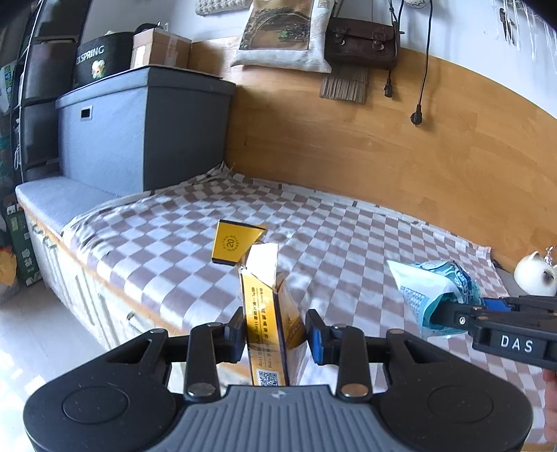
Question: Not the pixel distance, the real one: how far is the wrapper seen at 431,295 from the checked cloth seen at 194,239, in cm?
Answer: 40.8 cm.

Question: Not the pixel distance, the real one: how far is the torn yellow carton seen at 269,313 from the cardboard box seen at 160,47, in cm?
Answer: 97.7 cm.

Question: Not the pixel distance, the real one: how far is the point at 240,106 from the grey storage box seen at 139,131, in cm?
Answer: 38.4 cm.

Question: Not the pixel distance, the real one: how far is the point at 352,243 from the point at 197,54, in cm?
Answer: 89.9 cm.

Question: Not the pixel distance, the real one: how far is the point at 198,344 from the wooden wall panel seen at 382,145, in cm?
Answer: 74.1 cm.

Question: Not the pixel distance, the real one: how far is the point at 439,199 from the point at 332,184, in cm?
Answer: 33.3 cm.

